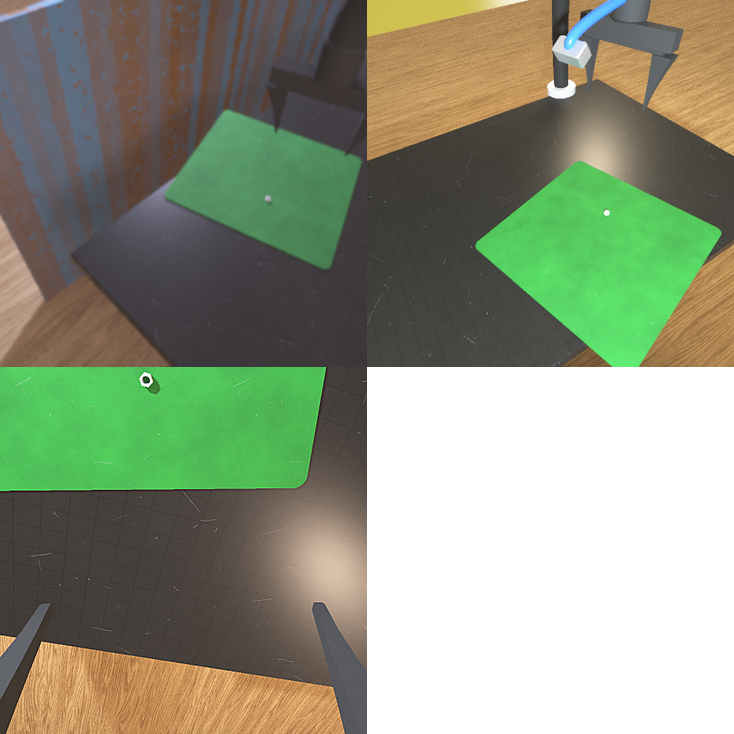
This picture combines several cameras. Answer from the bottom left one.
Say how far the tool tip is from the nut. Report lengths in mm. 219 millimetres
